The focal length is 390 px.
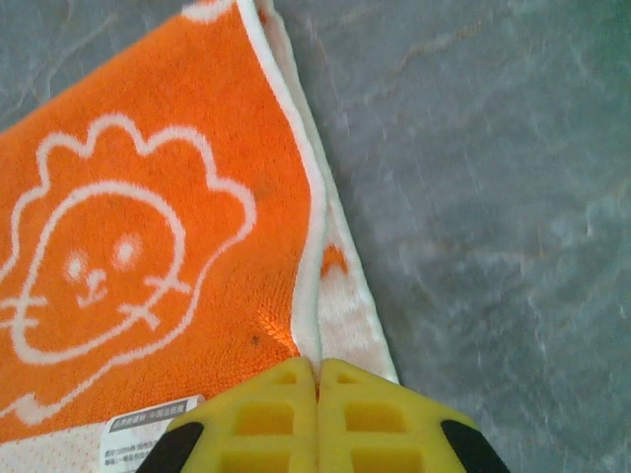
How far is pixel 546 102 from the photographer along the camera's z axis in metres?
0.136

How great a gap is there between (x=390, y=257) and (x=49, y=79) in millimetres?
220

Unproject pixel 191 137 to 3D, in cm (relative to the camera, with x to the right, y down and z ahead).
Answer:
(-5.8, -4.3, 17.4)

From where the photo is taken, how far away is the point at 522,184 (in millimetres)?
139

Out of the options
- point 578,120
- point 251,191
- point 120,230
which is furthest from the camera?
point 120,230

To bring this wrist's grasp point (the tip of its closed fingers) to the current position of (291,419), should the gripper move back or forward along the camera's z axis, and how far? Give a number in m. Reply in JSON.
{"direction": "back", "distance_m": 0.024}

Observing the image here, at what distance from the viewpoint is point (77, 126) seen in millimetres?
195

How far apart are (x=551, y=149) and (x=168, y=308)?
0.169 metres

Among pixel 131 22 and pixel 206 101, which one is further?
pixel 131 22

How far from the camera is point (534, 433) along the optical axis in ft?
0.451

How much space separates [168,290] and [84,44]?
14.9cm

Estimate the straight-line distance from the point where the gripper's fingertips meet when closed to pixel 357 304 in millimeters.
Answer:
65

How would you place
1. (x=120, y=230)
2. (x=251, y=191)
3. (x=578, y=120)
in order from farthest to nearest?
1. (x=120, y=230)
2. (x=251, y=191)
3. (x=578, y=120)

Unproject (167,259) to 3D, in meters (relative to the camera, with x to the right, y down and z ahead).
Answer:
(-0.070, 0.012, 0.176)

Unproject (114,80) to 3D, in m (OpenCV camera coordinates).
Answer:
(-0.100, -0.075, 0.187)

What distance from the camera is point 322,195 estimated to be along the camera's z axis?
0.154m

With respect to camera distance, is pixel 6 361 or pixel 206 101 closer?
pixel 206 101

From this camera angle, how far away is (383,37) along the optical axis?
0.155m

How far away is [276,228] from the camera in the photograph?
15.8 centimetres

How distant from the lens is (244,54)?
16.6 centimetres

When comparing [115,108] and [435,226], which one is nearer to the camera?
[435,226]

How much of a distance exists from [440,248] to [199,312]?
105mm

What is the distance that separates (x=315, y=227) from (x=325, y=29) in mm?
86

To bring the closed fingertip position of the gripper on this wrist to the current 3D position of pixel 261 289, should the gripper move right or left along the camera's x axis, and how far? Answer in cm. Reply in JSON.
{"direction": "left", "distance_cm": 2.4}

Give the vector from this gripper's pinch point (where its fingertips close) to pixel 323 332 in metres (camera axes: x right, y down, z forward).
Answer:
(0.001, 0.006, 0.067)

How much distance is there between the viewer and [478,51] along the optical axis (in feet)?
0.470

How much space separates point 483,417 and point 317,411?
0.105m
